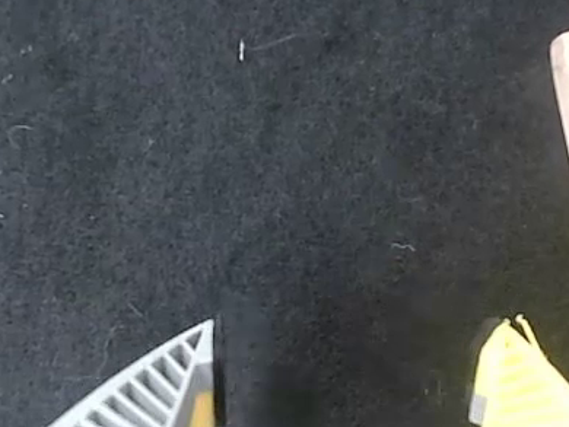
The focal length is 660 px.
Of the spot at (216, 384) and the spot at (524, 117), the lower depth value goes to the spot at (216, 384).
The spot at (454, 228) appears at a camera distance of 13.9 centimeters.
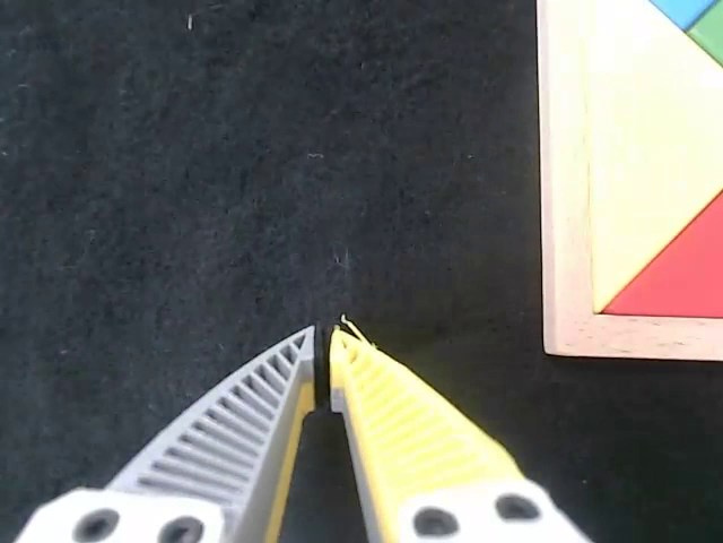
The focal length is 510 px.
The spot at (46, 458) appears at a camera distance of 13.7 centimeters.
